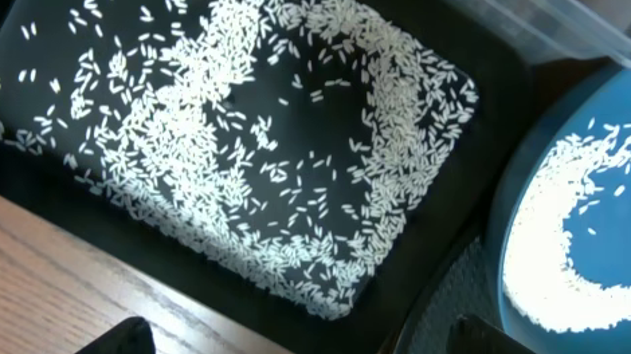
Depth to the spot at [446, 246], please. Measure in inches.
9.8
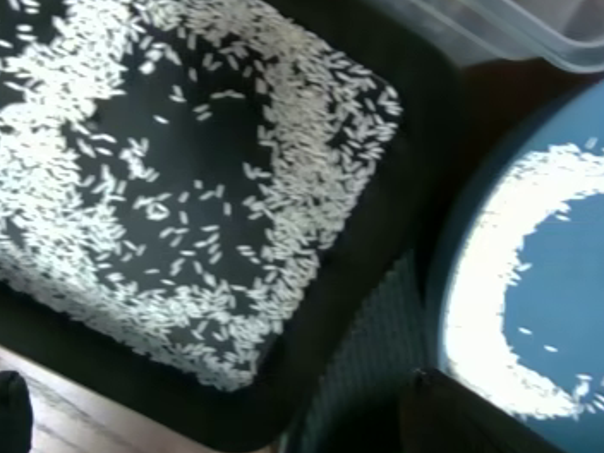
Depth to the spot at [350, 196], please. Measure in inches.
10.6
